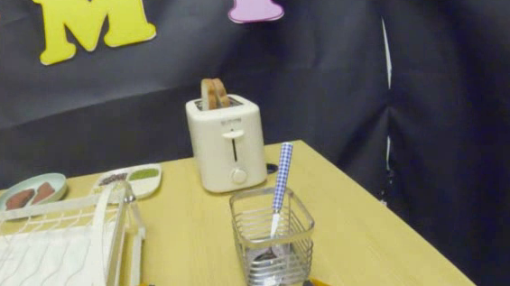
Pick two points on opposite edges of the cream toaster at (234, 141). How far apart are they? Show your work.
Physical span ≈ 12.4 cm
Edge pixels: (192, 148), (261, 137)
Span in the image = √((261 − 192)² + (148 − 137)²) = 70 px
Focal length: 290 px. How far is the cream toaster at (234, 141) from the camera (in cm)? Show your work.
Depth = focal length × physical span / span in the image = 290 × 12.4 / 70 = 51.4 cm
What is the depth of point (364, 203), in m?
0.428
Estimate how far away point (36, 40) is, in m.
0.616
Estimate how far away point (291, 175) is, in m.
0.574
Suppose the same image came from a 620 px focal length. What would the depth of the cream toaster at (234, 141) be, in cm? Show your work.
Depth = focal length × physical span / span in the image = 620 × 12.4 / 70 = 109.8 cm
